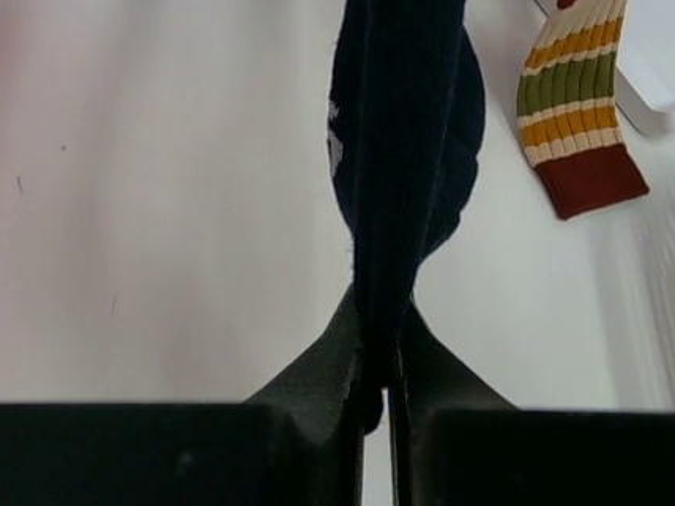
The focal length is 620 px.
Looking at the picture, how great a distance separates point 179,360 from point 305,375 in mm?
216

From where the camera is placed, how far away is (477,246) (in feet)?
1.148

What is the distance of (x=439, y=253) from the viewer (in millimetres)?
344

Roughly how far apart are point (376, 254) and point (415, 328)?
1.02 inches

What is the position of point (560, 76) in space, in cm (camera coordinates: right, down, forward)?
(13.7, -10.9, 36.7)

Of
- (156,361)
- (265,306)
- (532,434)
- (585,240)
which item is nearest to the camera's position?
(532,434)

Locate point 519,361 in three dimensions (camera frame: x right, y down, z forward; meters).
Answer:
(0.096, 0.058, 0.323)

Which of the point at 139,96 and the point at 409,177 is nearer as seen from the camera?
the point at 409,177

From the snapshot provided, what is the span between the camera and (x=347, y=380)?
0.090 metres

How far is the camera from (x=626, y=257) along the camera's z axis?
36.4 cm

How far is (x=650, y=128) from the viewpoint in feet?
1.335

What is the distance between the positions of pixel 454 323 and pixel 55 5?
0.299 m

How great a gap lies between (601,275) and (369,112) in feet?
1.026

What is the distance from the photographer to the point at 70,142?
337mm

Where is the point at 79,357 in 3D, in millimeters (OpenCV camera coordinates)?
(-115, 47, 290)

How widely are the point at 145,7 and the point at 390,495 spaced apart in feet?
1.304

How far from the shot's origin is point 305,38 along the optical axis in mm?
398

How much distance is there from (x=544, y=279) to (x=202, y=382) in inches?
7.62

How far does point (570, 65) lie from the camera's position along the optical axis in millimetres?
360

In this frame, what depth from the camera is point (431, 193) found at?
0.287 feet

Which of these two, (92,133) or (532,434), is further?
(92,133)

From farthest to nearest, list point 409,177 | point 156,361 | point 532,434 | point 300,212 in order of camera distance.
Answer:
point 300,212, point 156,361, point 409,177, point 532,434

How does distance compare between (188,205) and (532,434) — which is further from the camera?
(188,205)
